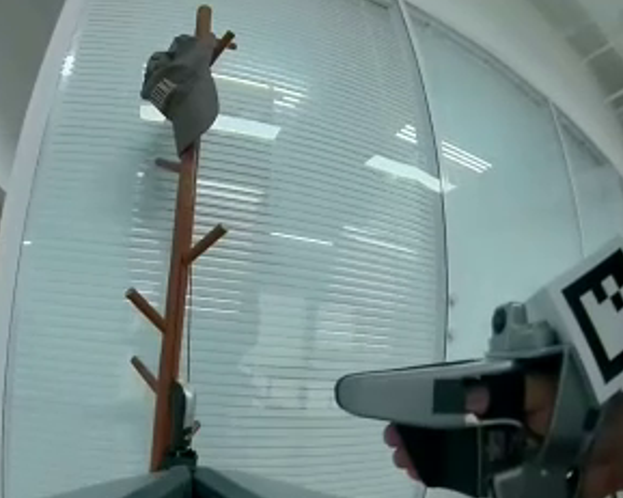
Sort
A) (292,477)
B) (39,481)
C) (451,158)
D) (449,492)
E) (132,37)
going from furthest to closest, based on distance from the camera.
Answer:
(451,158) > (449,492) > (132,37) > (292,477) > (39,481)

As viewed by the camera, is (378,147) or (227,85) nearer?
(227,85)

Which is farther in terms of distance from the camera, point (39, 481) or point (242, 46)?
point (242, 46)

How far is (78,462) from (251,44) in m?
1.102

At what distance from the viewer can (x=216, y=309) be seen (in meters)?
0.628

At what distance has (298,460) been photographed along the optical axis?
638mm

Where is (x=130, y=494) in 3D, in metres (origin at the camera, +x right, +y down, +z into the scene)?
(-0.046, 0.070, 0.065)

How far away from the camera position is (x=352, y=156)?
892 mm

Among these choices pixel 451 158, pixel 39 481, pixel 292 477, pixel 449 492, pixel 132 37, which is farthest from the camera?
pixel 451 158

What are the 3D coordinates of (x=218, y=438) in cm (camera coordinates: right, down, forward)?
(-16.5, 38.1, 56.7)

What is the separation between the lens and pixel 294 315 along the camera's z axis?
2.318ft

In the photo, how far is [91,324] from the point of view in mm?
498

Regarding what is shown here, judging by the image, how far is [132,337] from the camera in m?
0.532

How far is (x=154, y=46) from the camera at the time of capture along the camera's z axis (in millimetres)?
715

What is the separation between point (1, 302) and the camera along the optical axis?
41.0cm

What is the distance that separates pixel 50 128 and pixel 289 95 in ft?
1.933

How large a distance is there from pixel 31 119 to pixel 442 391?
0.825 meters

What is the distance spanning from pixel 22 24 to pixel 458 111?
262.2 centimetres

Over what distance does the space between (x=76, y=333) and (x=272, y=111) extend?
0.691 m

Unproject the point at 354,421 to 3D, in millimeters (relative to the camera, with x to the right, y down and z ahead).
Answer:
(121, 392, 724)

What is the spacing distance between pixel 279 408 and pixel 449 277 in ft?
1.961

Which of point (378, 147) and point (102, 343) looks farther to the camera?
point (378, 147)

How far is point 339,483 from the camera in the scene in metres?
0.674
